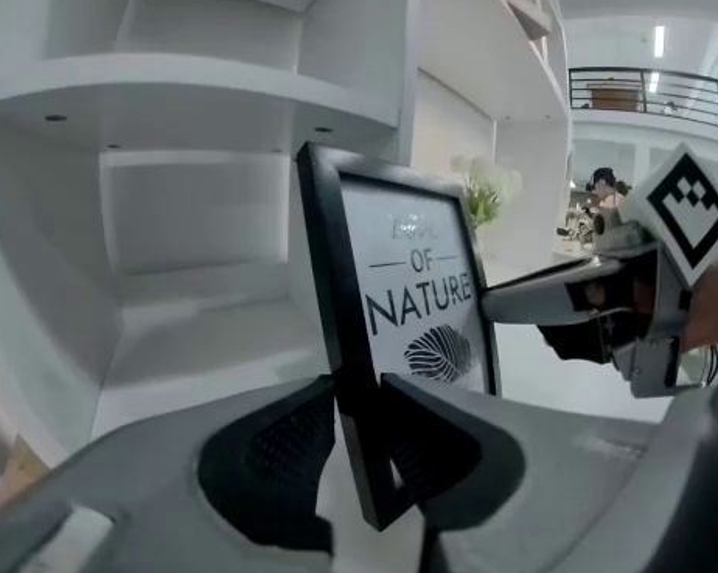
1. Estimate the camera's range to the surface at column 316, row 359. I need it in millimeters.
Approximately 270 mm
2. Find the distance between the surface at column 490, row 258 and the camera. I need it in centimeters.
Approximately 75.9 cm
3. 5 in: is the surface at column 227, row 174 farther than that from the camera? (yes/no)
Yes
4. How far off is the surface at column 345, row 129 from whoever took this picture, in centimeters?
Approximately 15.2 cm
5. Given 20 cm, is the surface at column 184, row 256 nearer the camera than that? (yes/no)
No
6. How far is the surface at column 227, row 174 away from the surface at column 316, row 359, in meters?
Approximately 0.278 m
